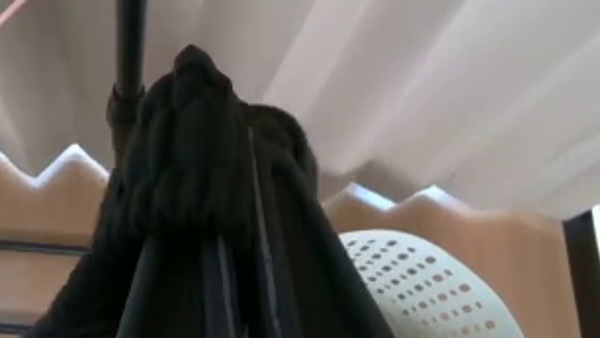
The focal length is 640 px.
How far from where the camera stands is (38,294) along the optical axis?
1186 mm

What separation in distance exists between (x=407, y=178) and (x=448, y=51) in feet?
1.610

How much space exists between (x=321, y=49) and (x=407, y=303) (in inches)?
23.24

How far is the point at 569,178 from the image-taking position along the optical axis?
1344 millimetres

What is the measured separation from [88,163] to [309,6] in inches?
29.16

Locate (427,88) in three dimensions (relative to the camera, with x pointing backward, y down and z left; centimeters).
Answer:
(-96.1, -11.4, -17.6)

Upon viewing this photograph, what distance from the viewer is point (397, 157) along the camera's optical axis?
1236mm

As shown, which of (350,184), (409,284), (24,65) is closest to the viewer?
(24,65)

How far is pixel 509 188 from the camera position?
4.555 ft

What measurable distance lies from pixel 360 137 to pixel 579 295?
0.733 metres

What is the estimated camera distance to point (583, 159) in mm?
1249

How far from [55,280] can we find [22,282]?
0.066 metres

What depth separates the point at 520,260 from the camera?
150.9cm

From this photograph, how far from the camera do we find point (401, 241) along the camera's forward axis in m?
1.101

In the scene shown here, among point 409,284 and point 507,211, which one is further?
point 507,211

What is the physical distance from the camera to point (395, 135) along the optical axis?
111.3cm

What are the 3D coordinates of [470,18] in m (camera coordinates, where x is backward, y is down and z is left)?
(-0.797, -0.176, -0.194)

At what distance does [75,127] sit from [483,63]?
2.434ft

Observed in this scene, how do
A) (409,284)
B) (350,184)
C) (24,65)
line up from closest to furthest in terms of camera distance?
1. (24,65)
2. (409,284)
3. (350,184)

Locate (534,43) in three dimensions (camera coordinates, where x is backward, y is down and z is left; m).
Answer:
(-0.875, -0.158, -0.291)

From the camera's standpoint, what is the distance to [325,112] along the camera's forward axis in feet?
3.506
